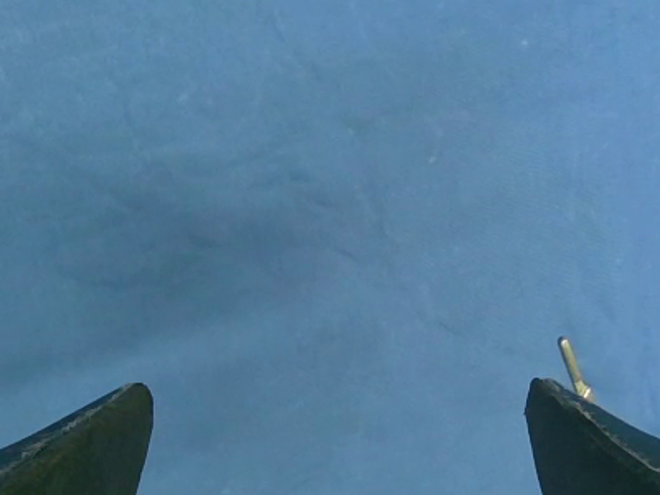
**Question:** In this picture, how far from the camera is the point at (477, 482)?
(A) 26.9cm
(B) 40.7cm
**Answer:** (A) 26.9cm

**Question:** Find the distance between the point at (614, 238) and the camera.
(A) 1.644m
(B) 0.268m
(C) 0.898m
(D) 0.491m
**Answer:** (B) 0.268m

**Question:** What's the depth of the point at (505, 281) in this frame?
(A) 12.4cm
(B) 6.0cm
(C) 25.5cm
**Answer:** (C) 25.5cm

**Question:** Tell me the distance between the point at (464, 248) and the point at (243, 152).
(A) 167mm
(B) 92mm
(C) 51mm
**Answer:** (B) 92mm

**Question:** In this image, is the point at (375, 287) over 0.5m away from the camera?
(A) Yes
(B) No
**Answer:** (B) No

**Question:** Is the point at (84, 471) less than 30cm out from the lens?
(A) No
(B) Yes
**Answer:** (B) Yes

